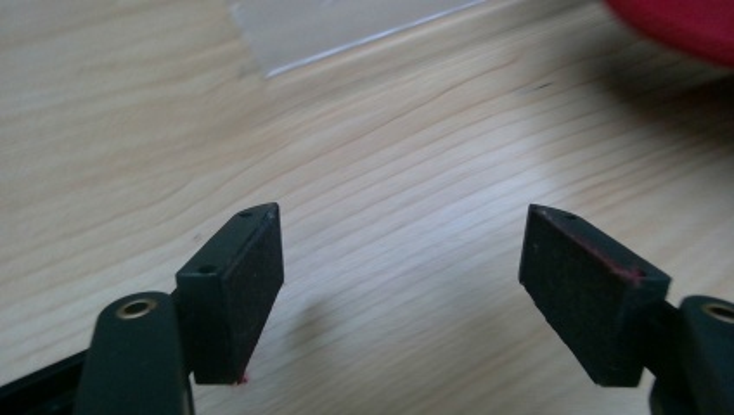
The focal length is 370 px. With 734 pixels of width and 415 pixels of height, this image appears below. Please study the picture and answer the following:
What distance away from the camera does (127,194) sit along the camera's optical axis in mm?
142

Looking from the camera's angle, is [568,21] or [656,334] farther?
[568,21]

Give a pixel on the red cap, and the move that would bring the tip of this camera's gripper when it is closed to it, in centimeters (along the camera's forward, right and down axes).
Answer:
[684, 26], offset (2.3, 10.6, -7.2)

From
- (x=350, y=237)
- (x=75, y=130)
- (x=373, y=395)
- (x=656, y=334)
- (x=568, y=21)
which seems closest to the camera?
(x=656, y=334)

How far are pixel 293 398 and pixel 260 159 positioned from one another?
0.088m

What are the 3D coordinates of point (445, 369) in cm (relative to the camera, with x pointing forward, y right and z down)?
(10.6, 2.2, 4.6)

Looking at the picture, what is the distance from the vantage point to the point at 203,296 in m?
0.065

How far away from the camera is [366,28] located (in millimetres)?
186

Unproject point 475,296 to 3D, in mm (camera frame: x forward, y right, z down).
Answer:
(117, 33, 27)

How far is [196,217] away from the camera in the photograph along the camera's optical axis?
13.6 centimetres

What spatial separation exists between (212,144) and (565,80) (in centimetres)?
15.6

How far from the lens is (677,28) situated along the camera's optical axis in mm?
135

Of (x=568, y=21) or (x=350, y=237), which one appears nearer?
(x=350, y=237)

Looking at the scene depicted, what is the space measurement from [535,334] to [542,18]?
163 mm

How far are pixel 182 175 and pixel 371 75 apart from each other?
93 mm

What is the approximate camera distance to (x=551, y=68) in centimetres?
17.0

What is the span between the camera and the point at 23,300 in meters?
0.121

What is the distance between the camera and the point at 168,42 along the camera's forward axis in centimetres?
19.1

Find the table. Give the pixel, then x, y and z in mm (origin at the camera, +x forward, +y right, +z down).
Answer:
(364, 130), at (154, -2, -33)
